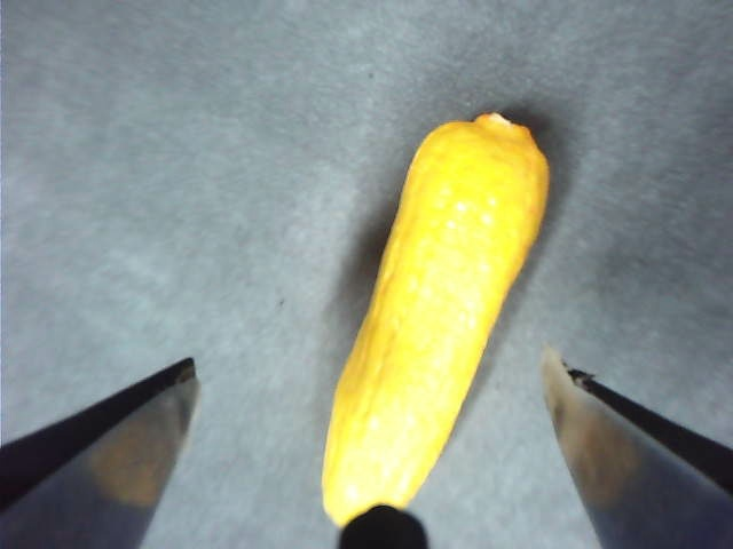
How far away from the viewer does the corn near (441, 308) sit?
13.5 cm
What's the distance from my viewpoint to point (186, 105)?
18.1 cm
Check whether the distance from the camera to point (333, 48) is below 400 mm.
yes
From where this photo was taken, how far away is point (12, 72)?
19.0 cm
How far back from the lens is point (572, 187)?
16.3 cm
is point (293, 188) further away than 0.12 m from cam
yes
